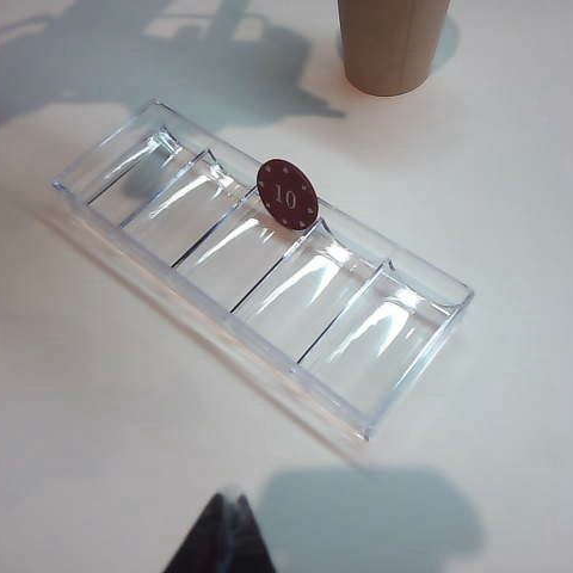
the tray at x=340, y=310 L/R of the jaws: right
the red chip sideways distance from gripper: right: 0.008 metres
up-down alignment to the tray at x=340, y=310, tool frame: down: 0.064 metres
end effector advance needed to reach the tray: 0.152 metres
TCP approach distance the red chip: 0.188 metres
